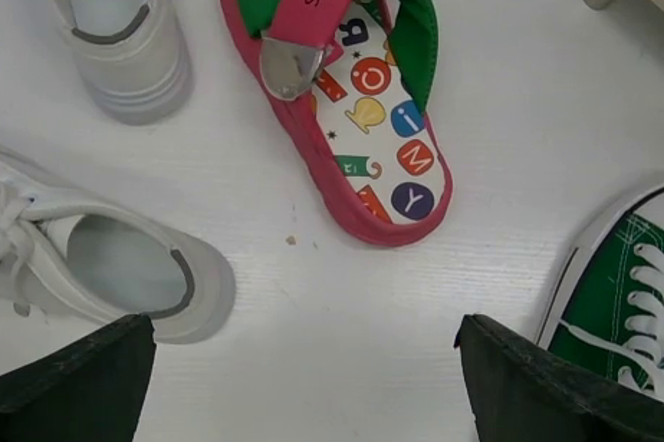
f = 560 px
Q: Taking error as where the robot ended minus where it should be, in image x increasing rightward: if it should be at the insole at (x=117, y=261) but ended at the green sneaker at (x=634, y=312), is the error positive or negative?
(A) positive
(B) negative
A: A
Q: If a tag for the gripper must sit beside it facing the green sneaker at (x=634, y=312), should it go on the gripper's left or right side?
(A) right
(B) left
A: A
Q: If a scanner read the photo column by column starting from the left, which would it reach first: the insole at (x=117, y=261) or the flip-flop at (x=344, y=76)?
(A) the insole
(B) the flip-flop
A: A
